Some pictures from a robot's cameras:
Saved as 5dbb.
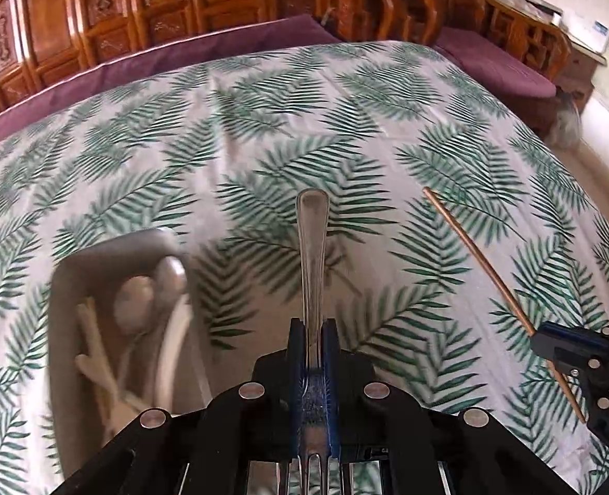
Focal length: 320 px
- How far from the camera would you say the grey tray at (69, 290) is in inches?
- Approx. 8.5 inches.
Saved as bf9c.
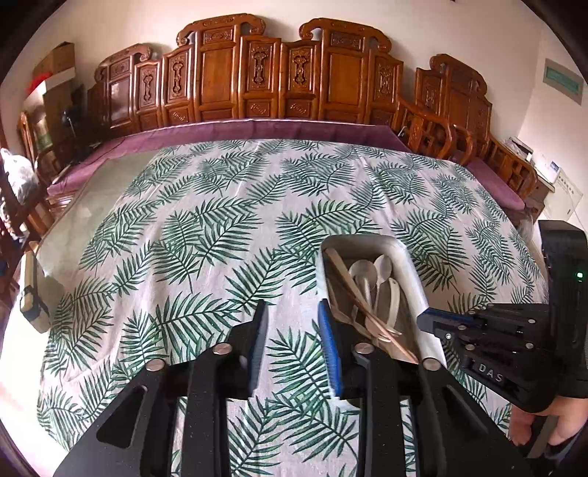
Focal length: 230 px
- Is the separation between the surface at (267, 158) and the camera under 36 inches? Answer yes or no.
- Yes.
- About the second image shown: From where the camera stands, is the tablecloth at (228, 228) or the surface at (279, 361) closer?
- The surface at (279, 361).
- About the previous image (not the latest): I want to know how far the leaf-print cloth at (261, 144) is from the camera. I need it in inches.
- Approx. 14.4 inches.
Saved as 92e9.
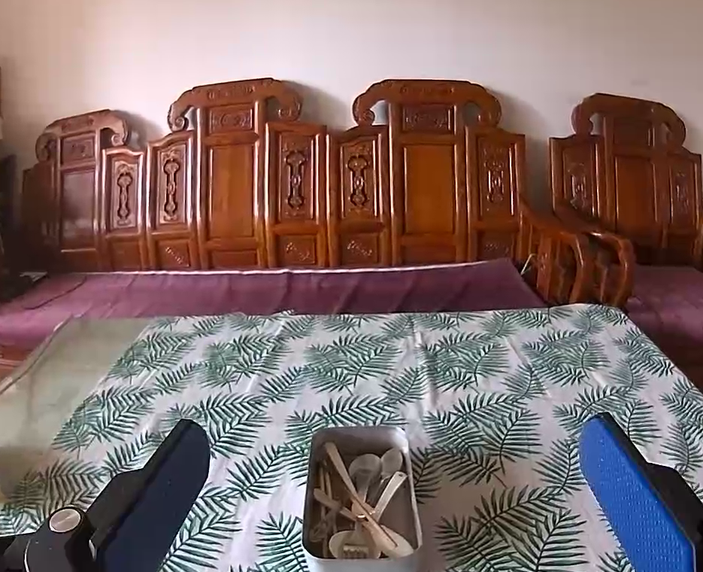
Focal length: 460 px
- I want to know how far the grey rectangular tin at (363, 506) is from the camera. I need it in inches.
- Approx. 19.5 inches.
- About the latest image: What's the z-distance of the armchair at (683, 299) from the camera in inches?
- Approx. 46.8 inches.
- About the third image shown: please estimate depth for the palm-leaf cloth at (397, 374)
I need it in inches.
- Approx. 31.1 inches.
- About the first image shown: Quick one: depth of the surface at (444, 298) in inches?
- Approx. 10.1 inches.
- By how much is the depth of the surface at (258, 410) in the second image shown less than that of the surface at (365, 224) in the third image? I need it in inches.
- 55.9 inches.
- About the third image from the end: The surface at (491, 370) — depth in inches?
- Approx. 8.6 inches.
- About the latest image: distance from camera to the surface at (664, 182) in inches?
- Approx. 58.6 inches.
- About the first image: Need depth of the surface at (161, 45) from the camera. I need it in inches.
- Approx. 34.5 inches.
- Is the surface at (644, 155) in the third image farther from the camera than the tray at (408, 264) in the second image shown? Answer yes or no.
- Yes.
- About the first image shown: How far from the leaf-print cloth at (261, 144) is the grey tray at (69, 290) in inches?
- Approx. 10.4 inches.
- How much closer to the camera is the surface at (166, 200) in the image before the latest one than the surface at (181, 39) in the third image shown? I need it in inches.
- 43.8 inches.
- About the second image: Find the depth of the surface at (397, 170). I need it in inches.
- Approx. 21.3 inches.
